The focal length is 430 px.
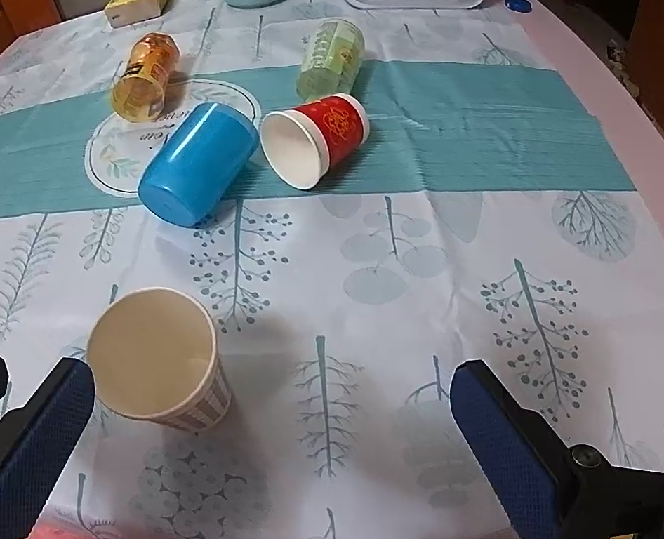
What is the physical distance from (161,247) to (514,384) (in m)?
0.304

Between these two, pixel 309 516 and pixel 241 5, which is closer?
pixel 309 516

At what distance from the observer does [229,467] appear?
25.2 cm

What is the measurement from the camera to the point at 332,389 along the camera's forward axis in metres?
0.282

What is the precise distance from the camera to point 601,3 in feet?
7.896

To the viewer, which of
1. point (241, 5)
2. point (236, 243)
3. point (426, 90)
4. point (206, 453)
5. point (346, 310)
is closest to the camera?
point (206, 453)

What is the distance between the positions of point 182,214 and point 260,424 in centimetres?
18.1

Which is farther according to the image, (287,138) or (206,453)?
(287,138)

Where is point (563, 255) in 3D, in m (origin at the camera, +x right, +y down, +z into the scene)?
(0.203, -0.010, 0.337)

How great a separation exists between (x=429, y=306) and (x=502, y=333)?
0.060 metres

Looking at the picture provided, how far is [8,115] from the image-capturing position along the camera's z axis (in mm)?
504

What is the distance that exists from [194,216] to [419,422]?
0.234 meters

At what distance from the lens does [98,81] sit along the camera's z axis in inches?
20.64

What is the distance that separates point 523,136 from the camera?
422 millimetres

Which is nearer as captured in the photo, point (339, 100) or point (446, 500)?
point (446, 500)

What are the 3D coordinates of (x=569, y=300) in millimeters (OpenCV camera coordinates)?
(195, 27, 313)

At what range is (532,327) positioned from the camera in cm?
30.2

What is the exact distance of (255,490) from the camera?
9.59 inches

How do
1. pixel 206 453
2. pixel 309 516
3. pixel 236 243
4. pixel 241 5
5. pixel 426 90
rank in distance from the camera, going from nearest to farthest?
1. pixel 309 516
2. pixel 206 453
3. pixel 236 243
4. pixel 426 90
5. pixel 241 5

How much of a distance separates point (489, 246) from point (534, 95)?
264mm

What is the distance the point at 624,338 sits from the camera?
29.0 centimetres

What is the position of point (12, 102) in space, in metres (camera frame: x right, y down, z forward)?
(-0.520, -0.276, 0.527)

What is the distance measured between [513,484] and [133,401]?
179 mm
